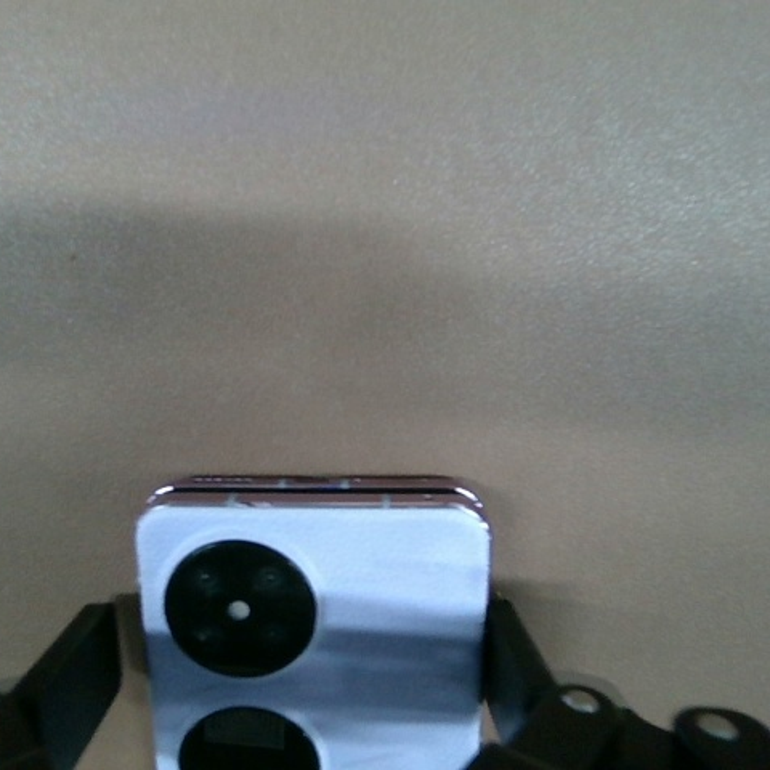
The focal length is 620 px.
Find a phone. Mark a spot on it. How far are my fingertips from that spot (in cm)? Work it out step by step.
Where the fingertips would meet: at (298, 613), depth: about 16.4 cm
Phone: at (312, 628), depth: about 12.6 cm
Forward = object depth - fingertip depth = 12.6 - 16.4 = -3.8 cm
Right of the fingertips: about 0.5 cm
Down from the fingertips: about -1.1 cm
Distance = sqrt(forward^2 + right^2 + down^2) = sqrt((-3.8)^2 + 0.5^2 + (-1.1)^2) = 4.0 cm
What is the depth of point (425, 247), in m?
0.124
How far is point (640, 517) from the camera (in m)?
0.135
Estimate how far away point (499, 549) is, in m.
0.138
